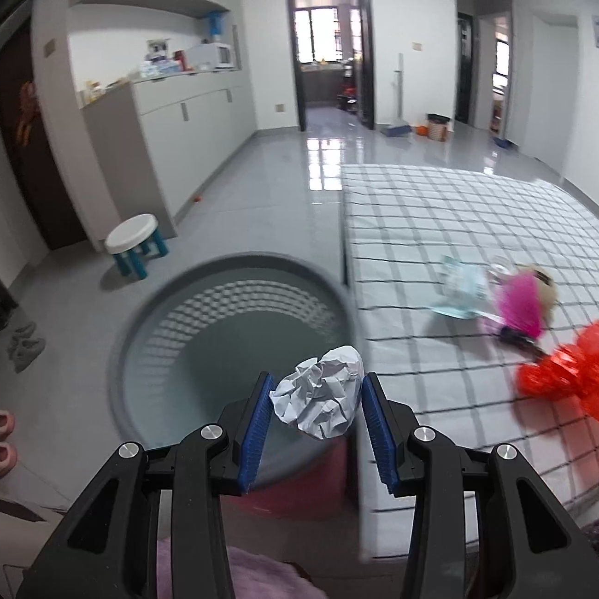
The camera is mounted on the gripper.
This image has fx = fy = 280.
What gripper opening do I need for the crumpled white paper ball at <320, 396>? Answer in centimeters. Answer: 3.7 cm
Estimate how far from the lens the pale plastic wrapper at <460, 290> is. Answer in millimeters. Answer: 255 mm
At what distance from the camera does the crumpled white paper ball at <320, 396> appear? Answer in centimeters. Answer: 10.6 cm
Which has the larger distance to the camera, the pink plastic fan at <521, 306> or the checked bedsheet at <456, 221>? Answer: The checked bedsheet
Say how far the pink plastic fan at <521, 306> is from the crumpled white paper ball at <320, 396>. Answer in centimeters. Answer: 24.6 cm
